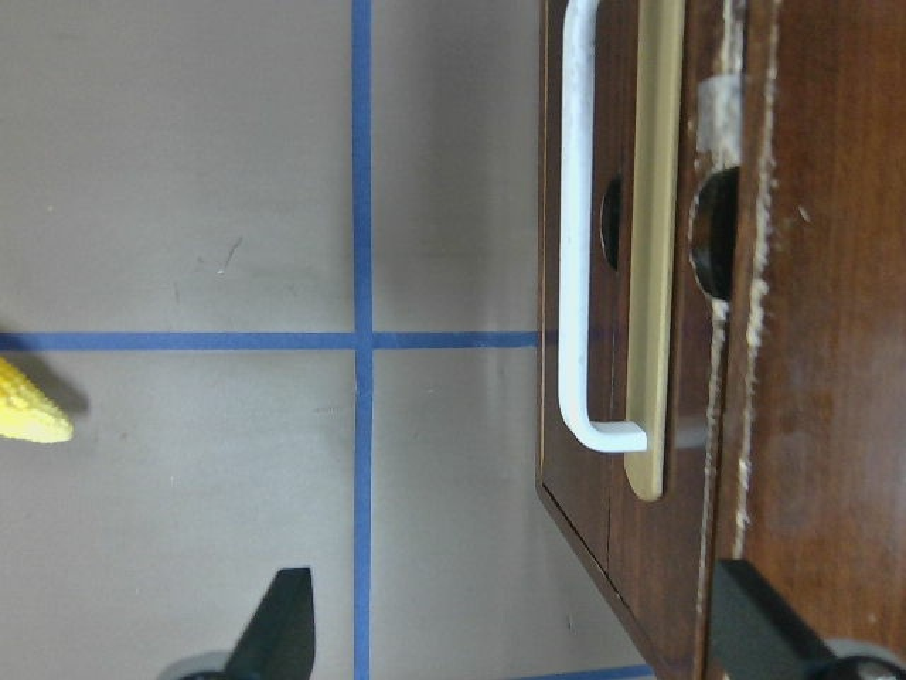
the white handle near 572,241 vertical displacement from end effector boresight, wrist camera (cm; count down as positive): -8.4
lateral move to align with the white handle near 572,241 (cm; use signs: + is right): 2.7
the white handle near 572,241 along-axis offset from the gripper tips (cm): 7.9
